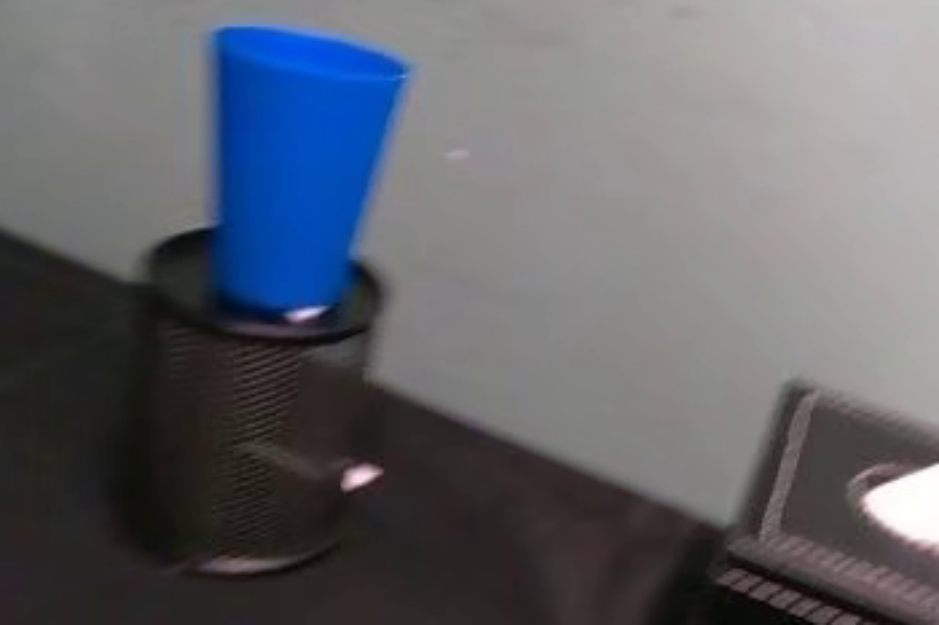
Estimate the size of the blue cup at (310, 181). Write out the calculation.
Actual size: about 9.4 cm
Edges: (309, 307), (312, 34)
Apparent size = sqrt((312 - 309)^2 + (307 - 34)^2) = 273 px
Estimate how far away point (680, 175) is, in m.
0.695
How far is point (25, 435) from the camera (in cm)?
41.1
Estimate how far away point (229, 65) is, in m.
0.313
